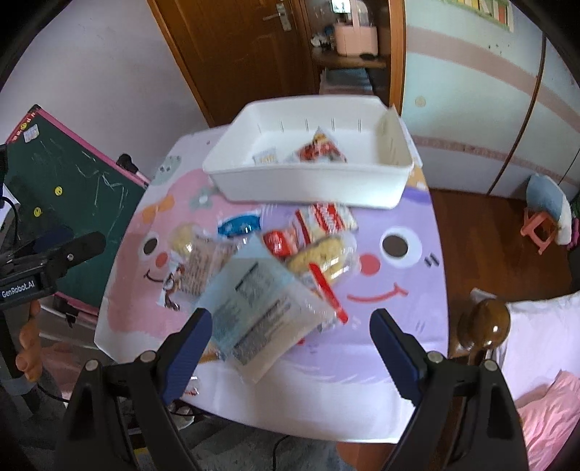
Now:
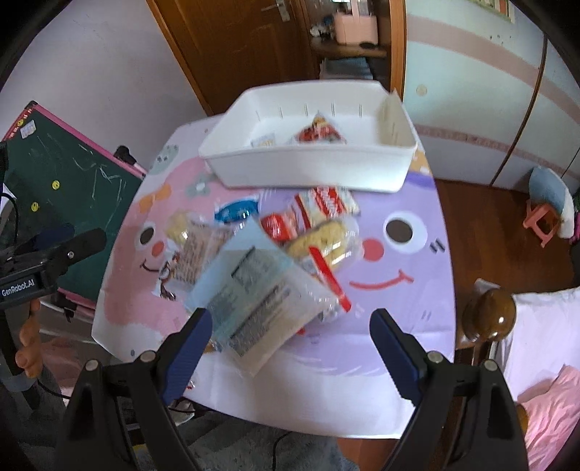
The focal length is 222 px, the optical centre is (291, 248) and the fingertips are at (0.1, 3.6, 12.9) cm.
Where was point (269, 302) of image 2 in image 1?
[271, 315]
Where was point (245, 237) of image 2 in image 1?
[248, 252]
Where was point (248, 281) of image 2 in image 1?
[251, 294]
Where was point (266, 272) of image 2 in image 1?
[268, 287]
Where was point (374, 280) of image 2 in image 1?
[370, 293]
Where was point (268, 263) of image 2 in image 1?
[270, 278]
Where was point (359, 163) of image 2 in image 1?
[358, 181]
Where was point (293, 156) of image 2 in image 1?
[294, 174]
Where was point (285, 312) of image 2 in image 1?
[286, 324]
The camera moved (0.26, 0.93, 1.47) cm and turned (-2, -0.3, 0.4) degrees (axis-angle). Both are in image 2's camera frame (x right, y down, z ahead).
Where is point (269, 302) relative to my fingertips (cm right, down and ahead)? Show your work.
Same point in image 1: (271, 315)
Lens distortion: small
Corrected for the turn = (271, 315) rotated by (2, 0.3, -0.4) degrees = (273, 307)
Parallax in y = 307 - 302 = 5 px, too small to triangulate
Depth by eye ≈ 22.0 cm
Right of the camera = (x - centre x) · depth / focal length = (269 - 291) · 22.0 / 222 = -2.2 cm
Down from the camera = (y - centre y) · depth / focal length = (302 - 248) · 22.0 / 222 = 5.4 cm
From the fingertips = (right, down, depth) - fingertips = (-2.2, 5.4, 22.0) - (0.1, 3.6, 12.9) = (-2.3, 1.8, 9.1) cm
Between the fingers? no
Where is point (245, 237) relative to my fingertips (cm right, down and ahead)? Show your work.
Same point in image 1: (248, 252)
Lens distortion: small
Corrected for the turn = (248, 252) rotated by (2, 0.3, -0.4) degrees = (249, 245)
Parallax in y = 245 - 237 = 8 px, too small to triangulate
Depth by eye ≈ 23.6 cm
Right of the camera = (x - centre x) · depth / focal length = (245 - 291) · 23.6 / 222 = -4.9 cm
Down from the camera = (y - centre y) · depth / focal length = (237 - 248) · 23.6 / 222 = -1.2 cm
From the fingertips = (right, down, depth) - fingertips = (-4.9, -1.2, 23.6) - (0.1, 3.6, 12.9) = (-5.0, -4.8, 10.7) cm
Between the fingers? no
